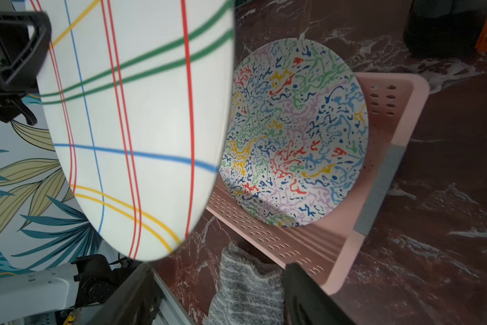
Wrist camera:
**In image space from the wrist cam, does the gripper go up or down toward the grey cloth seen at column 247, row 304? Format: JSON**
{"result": "down"}

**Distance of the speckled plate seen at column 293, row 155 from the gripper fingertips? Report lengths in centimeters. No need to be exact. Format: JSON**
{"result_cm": 21}

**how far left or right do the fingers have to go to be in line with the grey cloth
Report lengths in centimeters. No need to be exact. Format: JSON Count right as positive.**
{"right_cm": 4}

